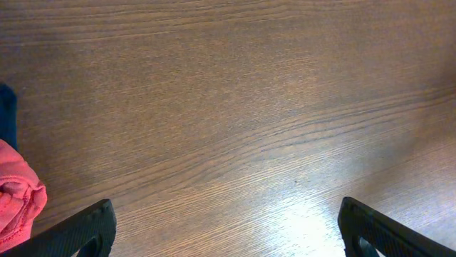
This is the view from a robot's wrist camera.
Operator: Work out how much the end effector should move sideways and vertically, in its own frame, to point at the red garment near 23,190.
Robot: It's 0.15 meters left and 0.05 meters down in the gripper's frame.
